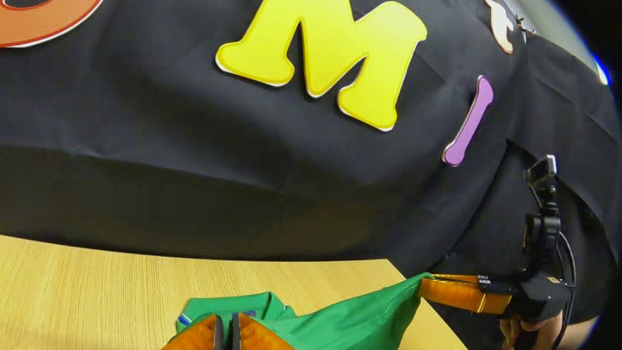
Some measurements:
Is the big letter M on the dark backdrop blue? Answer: No, the big letter M is yellow.
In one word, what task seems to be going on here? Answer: Folding
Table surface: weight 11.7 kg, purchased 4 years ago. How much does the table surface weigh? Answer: The table surface weighs 11.7 kg.
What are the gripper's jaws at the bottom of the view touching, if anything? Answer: They appear to be touching a piece of green fabric.
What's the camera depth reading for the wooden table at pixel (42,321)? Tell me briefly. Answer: I'd estimate 154 mm.
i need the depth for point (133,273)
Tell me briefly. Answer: Roughly 313 mm.
